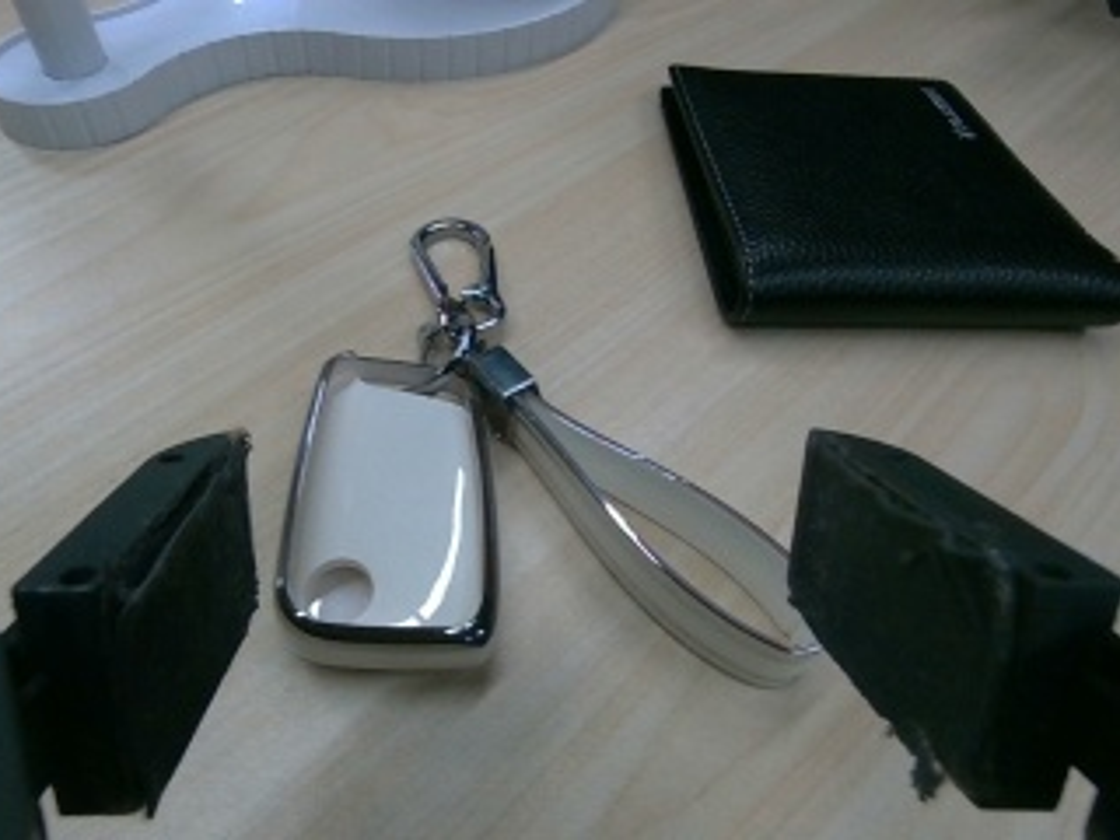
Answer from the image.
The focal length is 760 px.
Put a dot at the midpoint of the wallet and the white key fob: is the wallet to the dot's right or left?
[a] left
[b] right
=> [b]
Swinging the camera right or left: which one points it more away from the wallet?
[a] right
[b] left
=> [b]
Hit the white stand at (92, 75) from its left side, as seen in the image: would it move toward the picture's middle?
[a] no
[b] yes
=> [b]
